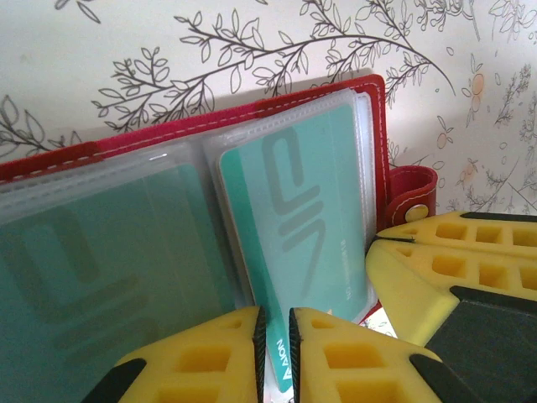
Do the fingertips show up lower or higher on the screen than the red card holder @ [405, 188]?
Lower

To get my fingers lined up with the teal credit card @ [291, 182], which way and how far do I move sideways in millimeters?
right by 4

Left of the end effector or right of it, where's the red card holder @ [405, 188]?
right

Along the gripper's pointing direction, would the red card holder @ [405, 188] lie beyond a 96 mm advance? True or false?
False

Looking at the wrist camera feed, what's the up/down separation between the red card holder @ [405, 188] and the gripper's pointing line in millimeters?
up by 15

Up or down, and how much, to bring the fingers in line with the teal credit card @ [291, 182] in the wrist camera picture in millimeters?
up by 35

